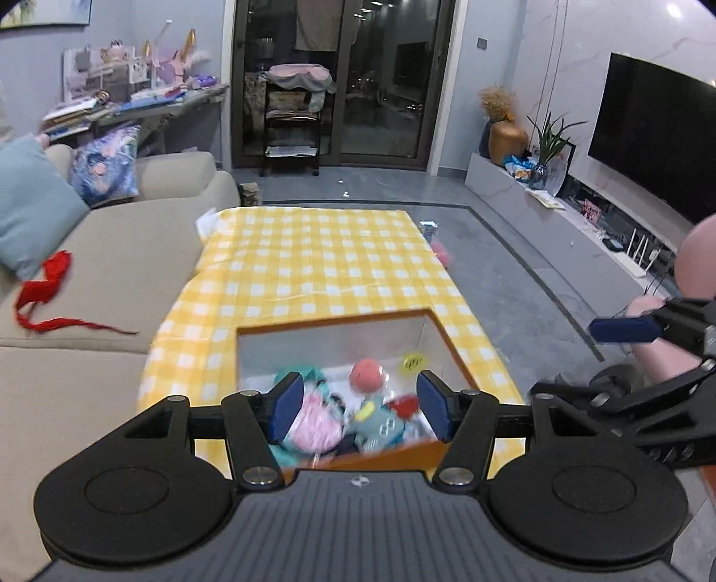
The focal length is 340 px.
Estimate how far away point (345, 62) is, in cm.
206.9
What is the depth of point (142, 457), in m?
0.057
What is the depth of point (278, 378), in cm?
50.3
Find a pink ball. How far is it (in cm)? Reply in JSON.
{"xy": [366, 378], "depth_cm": 48.9}
